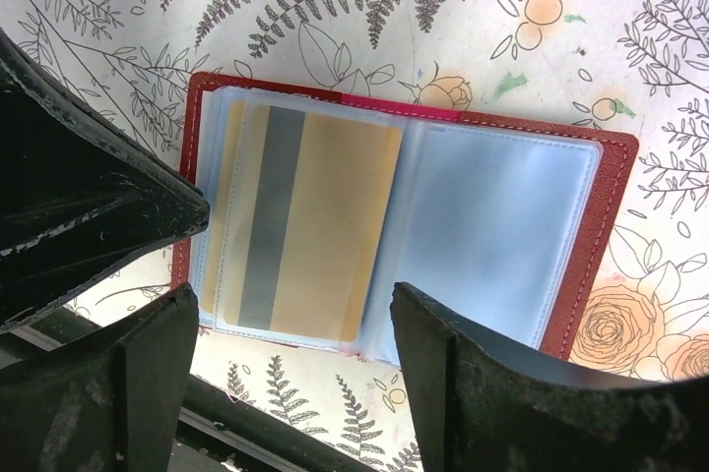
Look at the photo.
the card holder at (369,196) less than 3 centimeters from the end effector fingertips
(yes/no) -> no
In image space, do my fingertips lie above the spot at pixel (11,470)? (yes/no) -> Yes.
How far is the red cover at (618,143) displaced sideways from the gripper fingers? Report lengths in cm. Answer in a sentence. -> Lining my fingers up with the red cover at (618,143) takes a sideways move of 12.1 centimeters right.
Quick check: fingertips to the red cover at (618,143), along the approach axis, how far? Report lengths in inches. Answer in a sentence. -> The axial distance from the jaws to the red cover at (618,143) is 1.8 inches.
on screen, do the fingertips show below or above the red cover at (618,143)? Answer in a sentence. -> The fingertips appear below the red cover at (618,143) in the camera image.
